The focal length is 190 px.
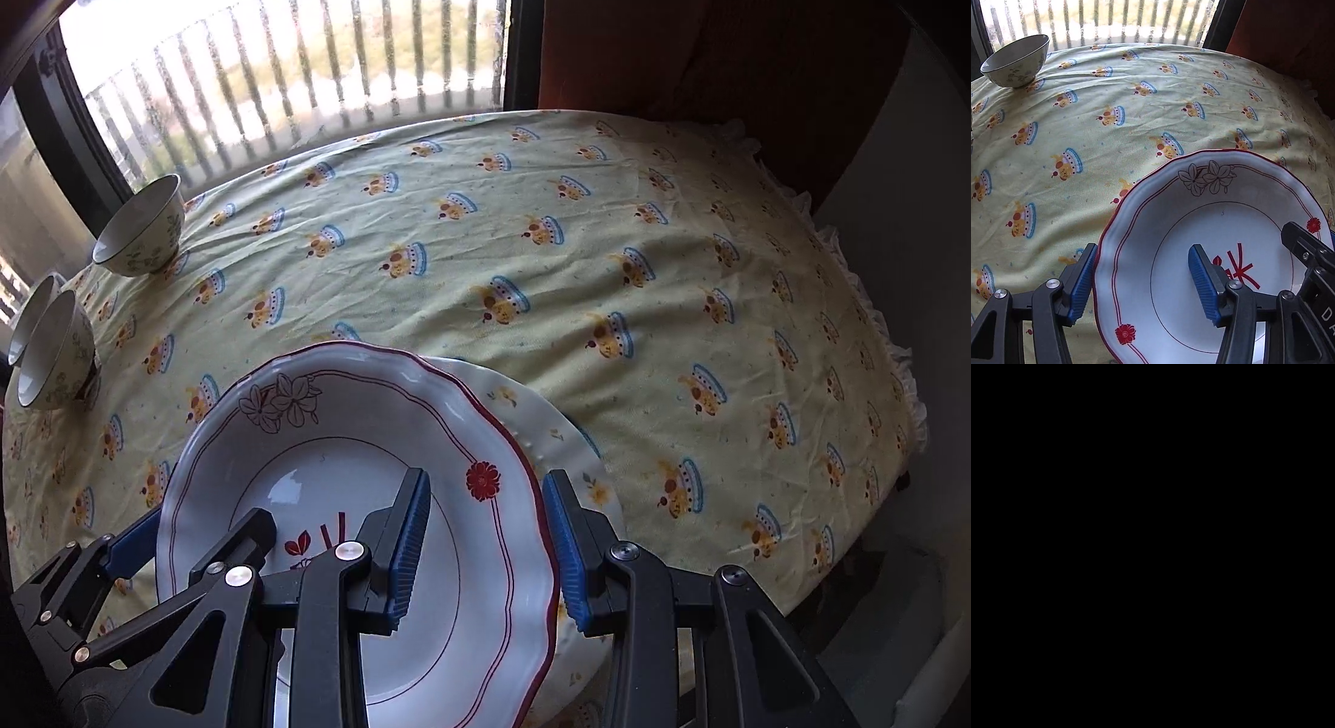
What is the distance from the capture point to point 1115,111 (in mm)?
234

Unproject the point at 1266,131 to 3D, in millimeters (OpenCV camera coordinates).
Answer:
(195, -90, 275)

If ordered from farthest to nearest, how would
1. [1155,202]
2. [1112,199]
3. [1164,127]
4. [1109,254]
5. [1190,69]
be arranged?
[1190,69]
[1164,127]
[1112,199]
[1155,202]
[1109,254]

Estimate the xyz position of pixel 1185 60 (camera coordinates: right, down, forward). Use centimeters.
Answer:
(7.0, -25.4, 33.1)

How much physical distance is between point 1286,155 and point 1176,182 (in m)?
0.257

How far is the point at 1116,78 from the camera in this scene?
265 mm

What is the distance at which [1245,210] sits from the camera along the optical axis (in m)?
0.132

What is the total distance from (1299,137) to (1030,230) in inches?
18.52

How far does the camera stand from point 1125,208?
11.0 centimetres

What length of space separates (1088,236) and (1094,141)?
10.9 centimetres

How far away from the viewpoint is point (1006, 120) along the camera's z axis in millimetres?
203

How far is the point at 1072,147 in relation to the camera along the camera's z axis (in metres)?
0.201

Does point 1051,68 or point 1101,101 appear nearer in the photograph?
point 1101,101

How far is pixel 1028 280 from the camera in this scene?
132 millimetres

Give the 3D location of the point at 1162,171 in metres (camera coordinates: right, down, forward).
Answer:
(0.007, -0.007, 0.122)

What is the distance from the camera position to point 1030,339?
10.5 cm

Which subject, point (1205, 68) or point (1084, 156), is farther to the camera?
point (1205, 68)

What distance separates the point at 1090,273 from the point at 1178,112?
0.229 meters

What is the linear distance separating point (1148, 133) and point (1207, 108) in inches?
4.47

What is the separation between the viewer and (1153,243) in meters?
0.116

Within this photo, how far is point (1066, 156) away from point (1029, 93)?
15.9 cm

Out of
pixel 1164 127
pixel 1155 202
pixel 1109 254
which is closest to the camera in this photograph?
pixel 1109 254

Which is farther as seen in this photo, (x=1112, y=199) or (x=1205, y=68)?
(x=1205, y=68)
